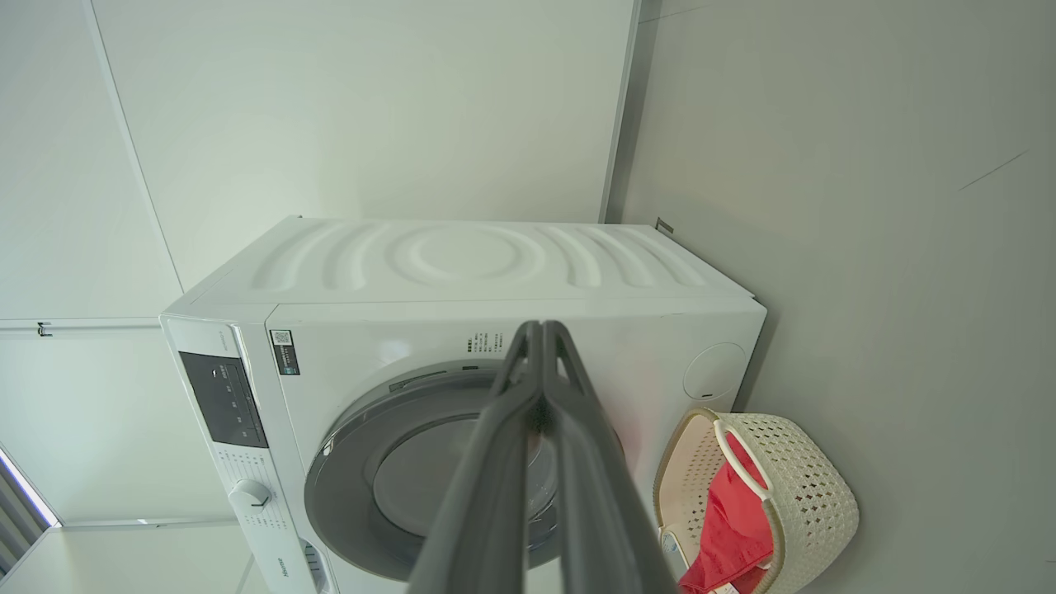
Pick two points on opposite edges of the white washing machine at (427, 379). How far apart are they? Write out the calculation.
True size ≈ 85.5 cm
Opposite edges: (210, 445), (739, 286)
Size in pixels = √((739 - 210)² + (445 - 286)²) = 552 px
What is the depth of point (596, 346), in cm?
57.4
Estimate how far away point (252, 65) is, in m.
0.878
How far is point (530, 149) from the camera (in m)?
1.052
